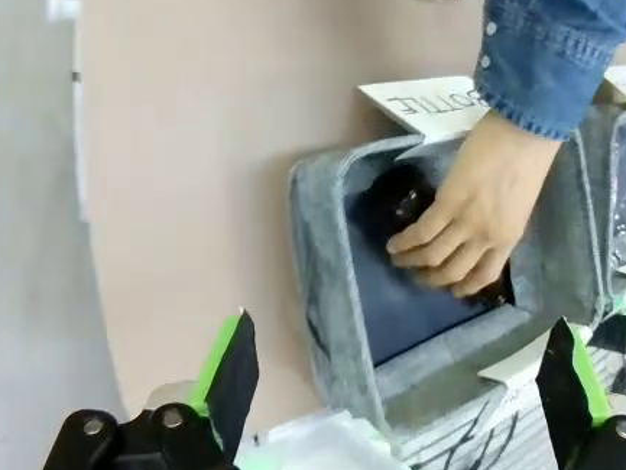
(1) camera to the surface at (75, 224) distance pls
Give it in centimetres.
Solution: 110.6 centimetres
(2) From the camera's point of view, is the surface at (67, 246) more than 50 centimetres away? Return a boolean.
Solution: True
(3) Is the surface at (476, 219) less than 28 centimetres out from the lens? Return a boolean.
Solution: False
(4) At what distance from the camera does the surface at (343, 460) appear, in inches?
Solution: 22.7 inches
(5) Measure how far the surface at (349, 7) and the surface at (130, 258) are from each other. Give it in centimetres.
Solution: 27.5 centimetres
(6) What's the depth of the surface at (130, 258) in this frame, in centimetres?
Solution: 36.2 centimetres
